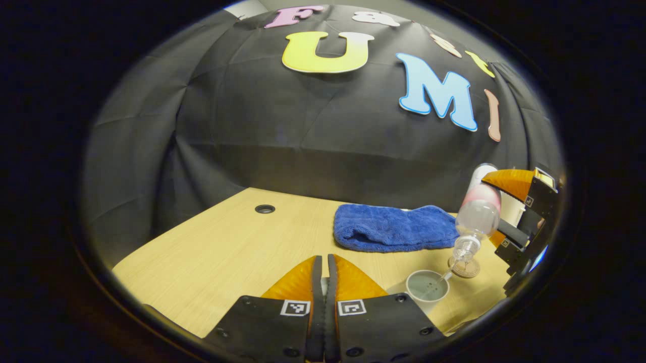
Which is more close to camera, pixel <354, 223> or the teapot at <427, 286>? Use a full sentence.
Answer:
Out of pixel <354, 223> and the teapot at <427, 286>, closest to the camera is the teapot at <427, 286>.
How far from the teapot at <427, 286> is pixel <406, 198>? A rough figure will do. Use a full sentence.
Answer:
Between pixel <406, 198> and the teapot at <427, 286>, the distance is 44 cm.
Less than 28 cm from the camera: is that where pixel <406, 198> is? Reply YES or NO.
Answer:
NO
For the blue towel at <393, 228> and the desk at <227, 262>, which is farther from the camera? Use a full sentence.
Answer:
Of the blue towel at <393, 228> and the desk at <227, 262>, the one farther from the camera is the blue towel.
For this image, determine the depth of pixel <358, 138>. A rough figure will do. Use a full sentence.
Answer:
Along the camera's viewing axis, pixel <358, 138> is 49 cm out.
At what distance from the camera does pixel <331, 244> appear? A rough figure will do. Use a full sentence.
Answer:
From where the picture was taken, pixel <331, 244> is about 31 cm away.
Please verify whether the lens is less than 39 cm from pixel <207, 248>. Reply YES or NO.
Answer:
YES
